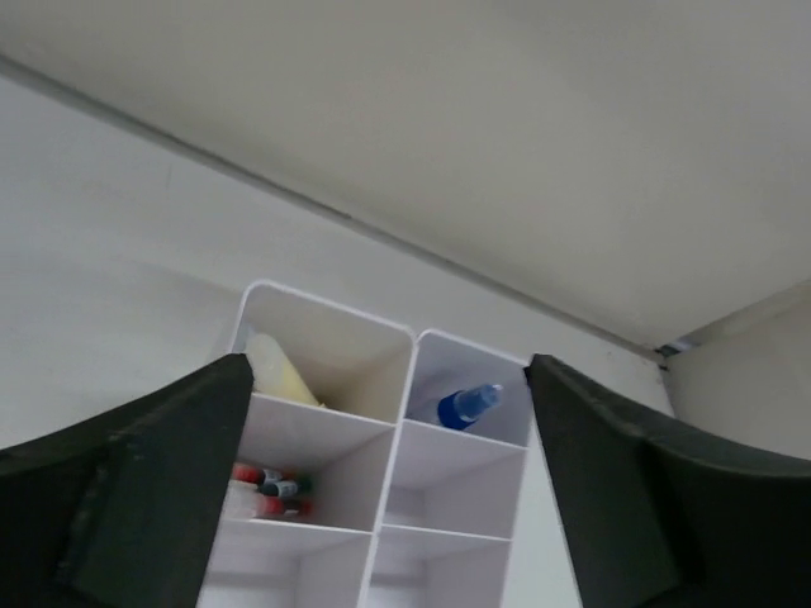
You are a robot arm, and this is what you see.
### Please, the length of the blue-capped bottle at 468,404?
The estimate for the length of the blue-capped bottle at 468,404 is 4.4 cm.

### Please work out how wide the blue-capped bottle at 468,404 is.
The width across the blue-capped bottle at 468,404 works out to 1.9 cm.

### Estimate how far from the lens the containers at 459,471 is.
The camera is separated from the containers at 459,471 by 34.1 cm.

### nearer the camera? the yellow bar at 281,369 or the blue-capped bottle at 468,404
Comparing the yellow bar at 281,369 and the blue-capped bottle at 468,404, the smaller distance from the camera belongs to the yellow bar.

